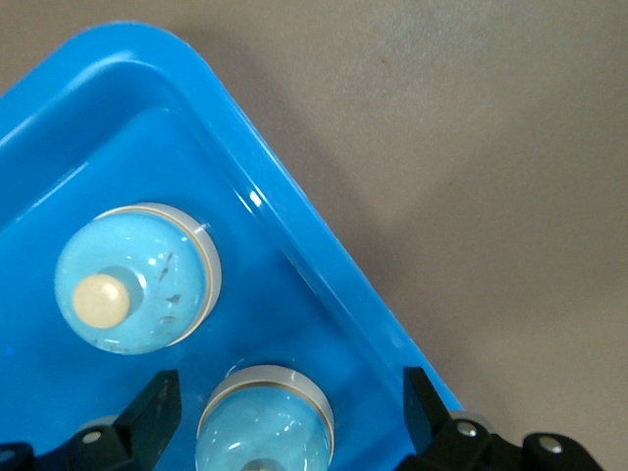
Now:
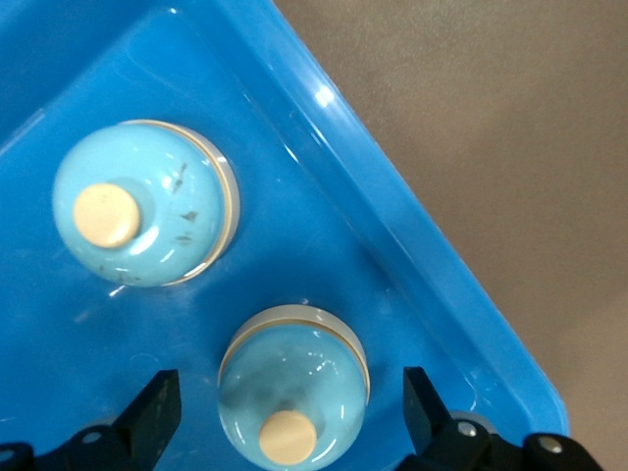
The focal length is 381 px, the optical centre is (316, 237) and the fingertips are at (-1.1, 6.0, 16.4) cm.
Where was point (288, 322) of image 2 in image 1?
[262, 384]
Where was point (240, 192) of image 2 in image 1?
[222, 265]
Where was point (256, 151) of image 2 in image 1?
[235, 228]
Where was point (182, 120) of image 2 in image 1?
[171, 200]
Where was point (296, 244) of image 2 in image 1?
[271, 311]
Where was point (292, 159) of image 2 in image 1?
[265, 233]
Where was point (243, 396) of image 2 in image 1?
[218, 452]
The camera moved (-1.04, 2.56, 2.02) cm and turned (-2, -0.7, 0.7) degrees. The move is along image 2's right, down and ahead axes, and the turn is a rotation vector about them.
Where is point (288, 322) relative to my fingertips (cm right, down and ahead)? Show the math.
Same point in image 1: (262, 384)
Lens distortion: small
With the camera's turn undone = (262, 384) rotated by (2, 0.7, -0.7) degrees = (269, 369)
Parallax in y = 369 − 322 = 47 px
Pixels from centre = 369 − 237 = 132 px
Depth = (focal length × move down − pixels from centre × move ahead) / parallax = (381 × 2.56 − 132 × 2.02) / 47 = (975.36 − 266.64) / 47 = 708.72 / 47 = 15.1 cm
Right of the camera = (x − centre x) × depth / focal length = (288 − 316) × 15.1 / 381 = -1.1 cm
Down from the camera = (y − centre y) × depth / focal length = (322 − 237) × 15.1 / 381 = 3.4 cm
From the fingertips = (right, down, depth) − fingertips = (-1.1, 3.4, 15.1) − (-1.1, 6.0, 16.4) = (0.0, -2.6, -1.3) cm
Between the fingers? no
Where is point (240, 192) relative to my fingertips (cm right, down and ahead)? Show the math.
Same point in image 1: (222, 265)
Lens distortion: small
With the camera's turn undone = (222, 265) rotated by (2, 0.7, -0.7) degrees = (227, 253)
Parallax in y = 253 − 192 = 61 px
Pixels from centre = 253 − 237 = 16 px
Depth = (focal length × move down − pixels from centre × move ahead) / parallax = (381 × 2.56 − 16 × 2.02) / 61 = (975.36 − 32.32) / 61 = 943.04 / 61 = 15.5 cm
Right of the camera = (x − centre x) × depth / focal length = (240 − 316) × 15.5 / 381 = -3.1 cm
Down from the camera = (y − centre y) × depth / focal length = (192 − 237) × 15.5 / 381 = -1.8 cm
From the fingertips = (right, down, depth) − fingertips = (-3.1, -1.8, 15.5) − (-1.1, 6.0, 16.4) = (-2.0, -7.8, -0.9) cm
Between the fingers? no
